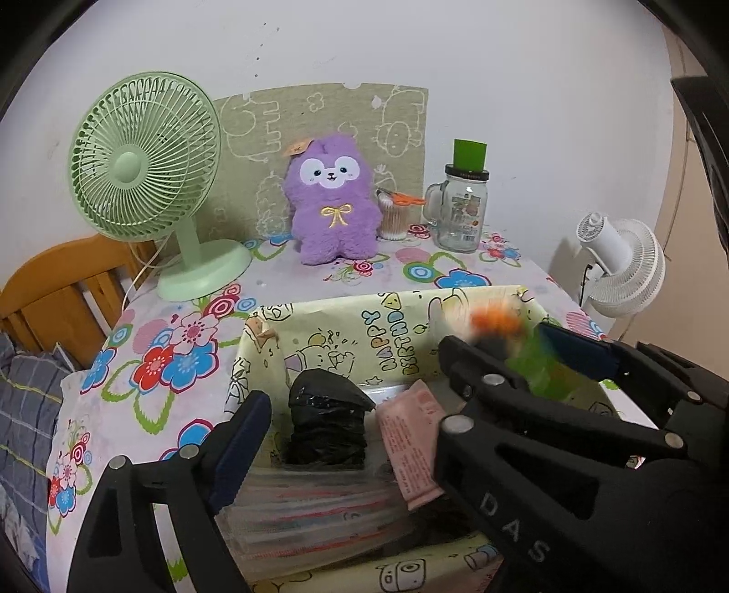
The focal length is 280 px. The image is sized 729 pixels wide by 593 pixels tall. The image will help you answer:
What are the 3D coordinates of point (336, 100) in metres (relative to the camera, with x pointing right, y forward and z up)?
(-0.053, 0.372, 0.375)

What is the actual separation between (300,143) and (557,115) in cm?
59.3

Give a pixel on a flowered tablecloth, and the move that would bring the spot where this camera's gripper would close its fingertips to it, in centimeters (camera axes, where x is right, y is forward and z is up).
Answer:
(182, 329), offset (-23.3, 17.0, 2.2)

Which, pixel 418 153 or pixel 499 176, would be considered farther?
pixel 499 176

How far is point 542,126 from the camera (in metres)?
0.434

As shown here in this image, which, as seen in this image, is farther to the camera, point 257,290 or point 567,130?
point 567,130

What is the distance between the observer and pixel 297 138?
40.4 cm

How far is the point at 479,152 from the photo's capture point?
0.346m

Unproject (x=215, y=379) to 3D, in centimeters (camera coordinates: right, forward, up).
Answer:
(-15.0, 24.4, -5.9)

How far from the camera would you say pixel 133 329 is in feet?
0.974

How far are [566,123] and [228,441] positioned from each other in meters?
0.818

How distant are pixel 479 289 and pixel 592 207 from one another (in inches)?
30.96

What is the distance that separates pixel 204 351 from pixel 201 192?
0.188 meters

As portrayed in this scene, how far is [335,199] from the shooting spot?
375mm

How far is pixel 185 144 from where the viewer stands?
20.9 centimetres

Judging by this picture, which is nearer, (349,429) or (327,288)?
(349,429)

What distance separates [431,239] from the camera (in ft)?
1.584

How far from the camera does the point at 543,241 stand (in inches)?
25.18
